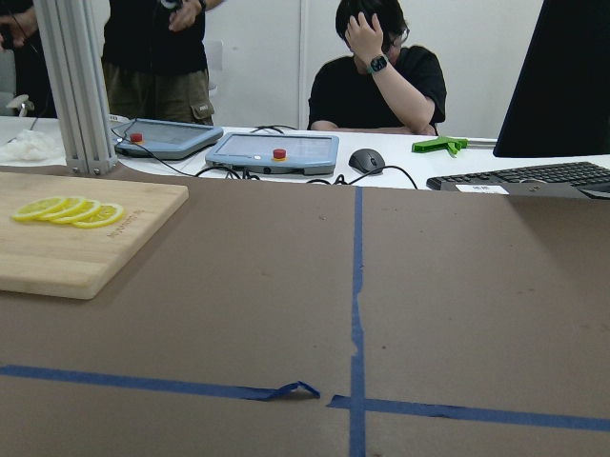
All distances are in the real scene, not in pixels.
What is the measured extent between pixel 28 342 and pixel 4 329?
30 mm

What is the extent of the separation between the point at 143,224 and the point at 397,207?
32.2 cm

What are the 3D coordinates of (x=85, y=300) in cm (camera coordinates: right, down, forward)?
(-19.8, 6.6, 39.5)

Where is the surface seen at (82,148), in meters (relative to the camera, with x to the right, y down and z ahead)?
(-0.321, -0.114, 0.632)

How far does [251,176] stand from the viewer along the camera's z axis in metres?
0.945

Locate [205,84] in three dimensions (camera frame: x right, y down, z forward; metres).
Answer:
(-0.380, -0.539, 1.662)

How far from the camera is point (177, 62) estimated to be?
153.3cm

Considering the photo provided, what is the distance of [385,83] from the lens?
4.217 ft

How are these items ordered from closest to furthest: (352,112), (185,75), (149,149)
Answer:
(149,149) < (352,112) < (185,75)

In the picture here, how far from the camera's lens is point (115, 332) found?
36.0 centimetres

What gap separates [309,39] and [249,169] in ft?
5.232

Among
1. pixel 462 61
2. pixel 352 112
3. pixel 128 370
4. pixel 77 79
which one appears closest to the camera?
pixel 128 370

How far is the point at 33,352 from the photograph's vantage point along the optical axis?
336 mm

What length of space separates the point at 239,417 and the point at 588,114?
66.2 centimetres

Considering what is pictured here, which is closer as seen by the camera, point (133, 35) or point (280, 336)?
point (280, 336)

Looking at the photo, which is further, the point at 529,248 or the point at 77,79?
the point at 77,79

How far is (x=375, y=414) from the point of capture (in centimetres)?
29.5

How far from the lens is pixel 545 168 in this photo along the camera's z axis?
999mm

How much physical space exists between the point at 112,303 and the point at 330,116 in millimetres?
1196

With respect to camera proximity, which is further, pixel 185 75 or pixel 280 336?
pixel 185 75

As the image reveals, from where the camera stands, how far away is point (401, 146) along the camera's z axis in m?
1.181

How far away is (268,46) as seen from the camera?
2346mm

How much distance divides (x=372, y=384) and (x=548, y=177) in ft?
2.681
